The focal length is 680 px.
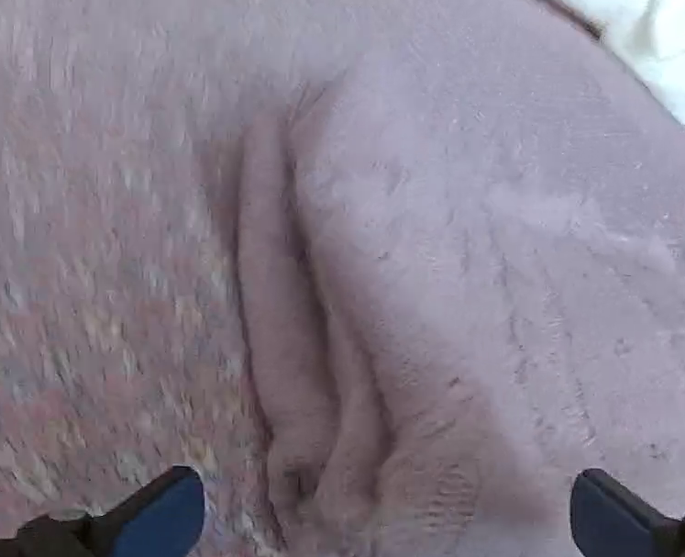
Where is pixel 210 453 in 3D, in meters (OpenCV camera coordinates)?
(-0.034, 0.044, 0.169)

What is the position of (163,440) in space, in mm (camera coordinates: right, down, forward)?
(-45, 39, 164)

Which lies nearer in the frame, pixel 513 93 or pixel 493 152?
pixel 493 152

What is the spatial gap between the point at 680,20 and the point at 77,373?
1010 mm

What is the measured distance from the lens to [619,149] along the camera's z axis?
1.866 feet

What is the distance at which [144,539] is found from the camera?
10.7 centimetres

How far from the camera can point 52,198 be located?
0.199 meters

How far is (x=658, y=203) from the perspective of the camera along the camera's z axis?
0.515 metres

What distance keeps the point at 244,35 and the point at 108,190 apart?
15.7 centimetres

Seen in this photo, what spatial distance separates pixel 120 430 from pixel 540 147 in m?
0.365

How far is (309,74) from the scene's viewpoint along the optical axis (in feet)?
1.114

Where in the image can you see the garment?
(331, 331)

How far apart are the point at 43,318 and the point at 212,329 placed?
4.9 cm

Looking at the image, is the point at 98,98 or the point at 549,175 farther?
the point at 549,175

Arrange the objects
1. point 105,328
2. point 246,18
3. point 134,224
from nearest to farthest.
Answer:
point 105,328 → point 134,224 → point 246,18

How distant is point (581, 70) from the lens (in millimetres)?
727

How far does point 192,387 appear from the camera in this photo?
179 millimetres

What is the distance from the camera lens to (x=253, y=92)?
0.299 meters
